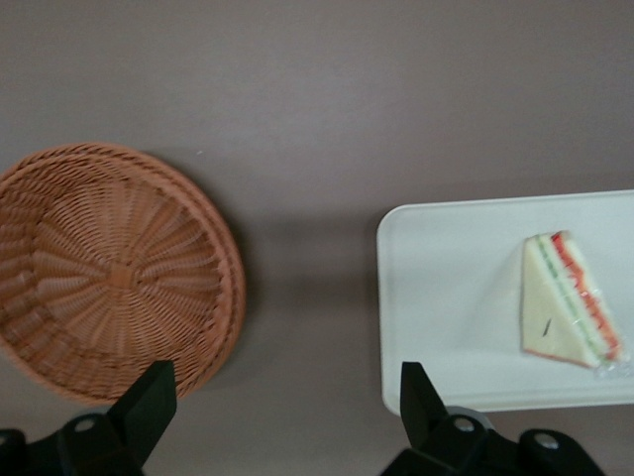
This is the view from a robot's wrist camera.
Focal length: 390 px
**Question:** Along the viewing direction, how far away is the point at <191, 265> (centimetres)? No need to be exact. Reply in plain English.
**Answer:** The camera is 43 centimetres from the point at <191, 265>.

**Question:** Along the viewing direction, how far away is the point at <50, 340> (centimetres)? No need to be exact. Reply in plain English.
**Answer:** The camera is 45 centimetres from the point at <50, 340>.

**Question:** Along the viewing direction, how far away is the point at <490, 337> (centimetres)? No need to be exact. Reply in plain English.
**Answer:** The camera is 46 centimetres from the point at <490, 337>.

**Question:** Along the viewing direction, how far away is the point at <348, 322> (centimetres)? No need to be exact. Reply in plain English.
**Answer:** The camera is 46 centimetres from the point at <348, 322>.

